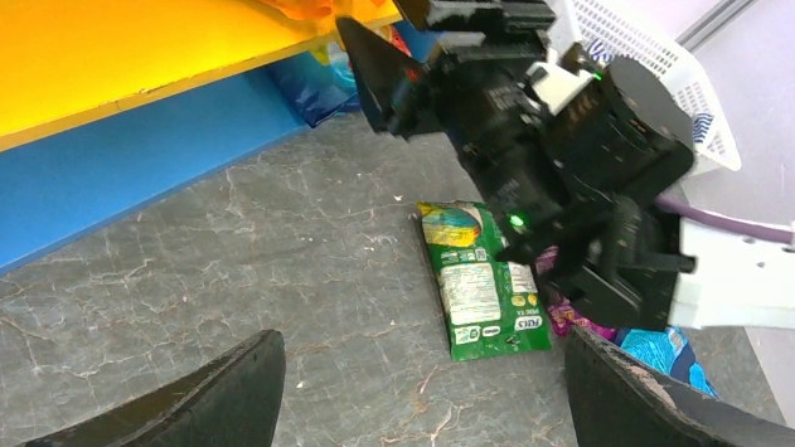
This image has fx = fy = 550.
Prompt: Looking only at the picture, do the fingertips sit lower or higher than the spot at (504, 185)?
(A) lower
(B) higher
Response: A

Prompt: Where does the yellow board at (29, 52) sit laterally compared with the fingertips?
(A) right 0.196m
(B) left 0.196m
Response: B

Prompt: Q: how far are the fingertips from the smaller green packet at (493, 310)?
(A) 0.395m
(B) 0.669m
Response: A

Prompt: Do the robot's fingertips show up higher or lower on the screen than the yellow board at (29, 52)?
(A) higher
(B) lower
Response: B

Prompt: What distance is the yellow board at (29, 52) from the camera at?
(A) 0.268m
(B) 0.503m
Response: A

